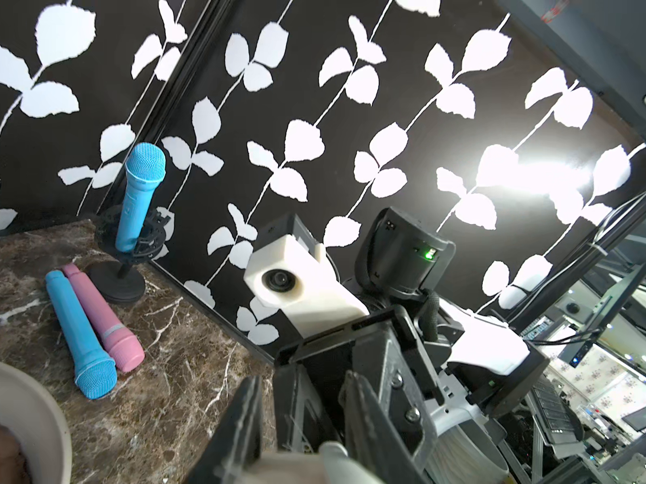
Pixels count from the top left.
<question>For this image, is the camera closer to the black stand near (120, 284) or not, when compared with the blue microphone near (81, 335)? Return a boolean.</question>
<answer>false</answer>
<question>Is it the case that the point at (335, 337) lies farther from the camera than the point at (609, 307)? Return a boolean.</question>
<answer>false</answer>
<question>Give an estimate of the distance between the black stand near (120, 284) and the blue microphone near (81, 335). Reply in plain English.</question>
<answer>The distance of the black stand near (120, 284) from the blue microphone near (81, 335) is about 15.7 cm.</answer>
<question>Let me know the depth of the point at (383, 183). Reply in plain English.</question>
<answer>Relative to the camera, the point at (383, 183) sits at a depth of 69.0 cm.</answer>
